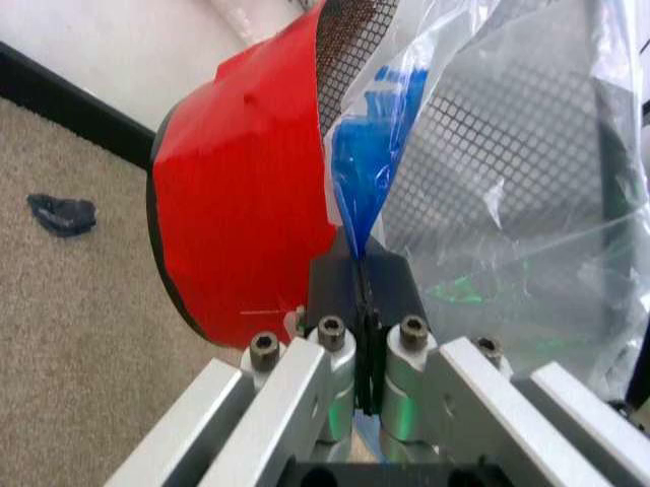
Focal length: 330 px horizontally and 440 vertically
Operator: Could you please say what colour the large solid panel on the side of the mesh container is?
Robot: The panel is red.
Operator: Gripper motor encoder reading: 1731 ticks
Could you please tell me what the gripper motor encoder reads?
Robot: The gripper motor encoder reads 1731 ticks.
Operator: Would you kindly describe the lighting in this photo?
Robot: Bright, with some glare
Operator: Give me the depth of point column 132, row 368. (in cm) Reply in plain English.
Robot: 38 cm, roughly.
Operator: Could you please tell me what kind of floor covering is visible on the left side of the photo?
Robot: Speckled carpet
